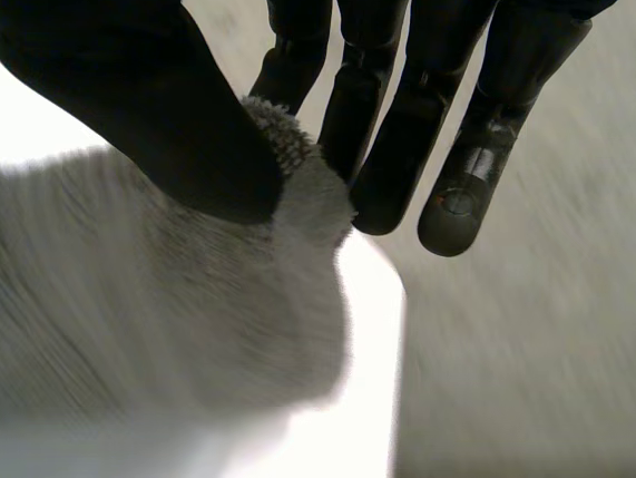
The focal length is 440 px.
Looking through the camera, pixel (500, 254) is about 0.64 m away.
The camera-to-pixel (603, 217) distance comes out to 0.58 m.
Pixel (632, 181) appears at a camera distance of 0.56 m.
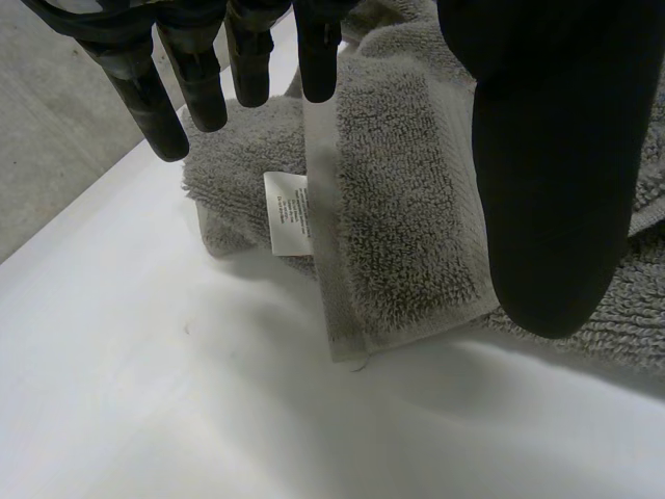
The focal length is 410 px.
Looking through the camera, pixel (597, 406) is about 0.12 m away.
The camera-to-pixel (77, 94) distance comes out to 0.62 m.
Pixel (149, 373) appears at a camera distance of 0.23 m.
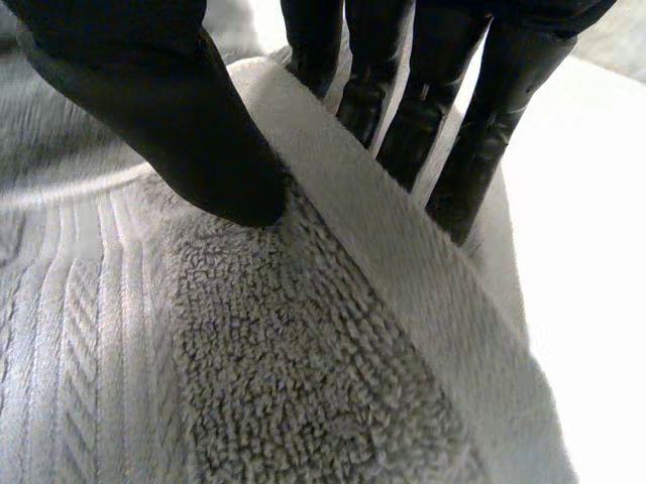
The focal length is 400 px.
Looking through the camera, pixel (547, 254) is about 0.32 m away.
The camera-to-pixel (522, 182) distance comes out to 0.37 m.
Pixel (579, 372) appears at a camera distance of 0.27 m.
